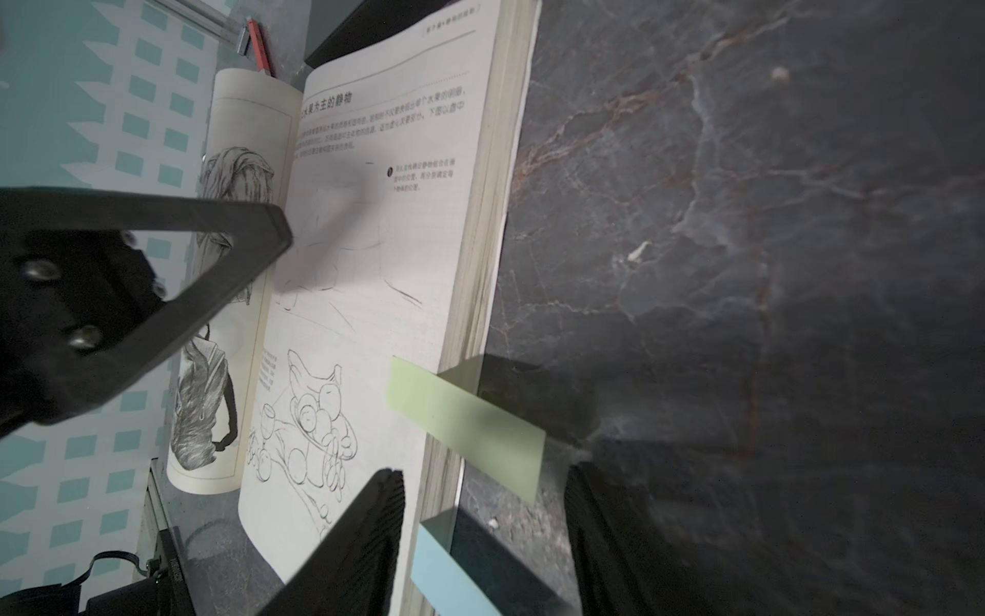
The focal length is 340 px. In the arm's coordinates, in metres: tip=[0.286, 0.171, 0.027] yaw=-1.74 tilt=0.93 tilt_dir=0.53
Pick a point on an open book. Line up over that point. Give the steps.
Open book: pixel (372, 213)
Spot straight below the gripper: (504, 488)
Gap right in the picture ≈ -0.077 m
Gap up in the picture ≈ 0.100 m
Picture right, in the arm's axes = (cos(yaw), sin(yaw)) = (cos(-1.74), sin(-1.74)) = (-0.168, -0.986)
Picture up, in the arm's axes = (-sin(yaw), cos(yaw)) = (0.986, -0.168)
Move = gap right * picture right + gap up * picture up = -0.077 * (-0.168, -0.986) + 0.100 * (0.986, -0.168) = (0.112, 0.059) m
New position = tip + move = (0.286, 0.171) + (0.112, 0.059) = (0.398, 0.230) m
Length of the move = sqrt(0.112^2 + 0.059^2) = 0.127 m
Lined up to begin with (within 0.02 m)? 0.127 >= 0.02, so no
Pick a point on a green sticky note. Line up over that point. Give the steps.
Green sticky note: pixel (469, 427)
Spot straight below the gripper: (504, 488)
Gap right in the picture ≈ -0.015 m
Gap up in the picture ≈ 0.014 m
Picture right, in the arm's axes = (cos(yaw), sin(yaw)) = (cos(-1.74), sin(-1.74)) = (-0.168, -0.986)
Picture up, in the arm's axes = (-sin(yaw), cos(yaw)) = (0.986, -0.168)
Move = gap right * picture right + gap up * picture up = -0.015 * (-0.168, -0.986) + 0.014 * (0.986, -0.168) = (0.016, 0.012) m
New position = tip + move = (0.286, 0.171) + (0.016, 0.012) = (0.302, 0.183) m
Length of the move = sqrt(0.016^2 + 0.012^2) = 0.02000 m
Lined up to begin with (within 0.02 m)? 0.02000 >= 0.02, so no
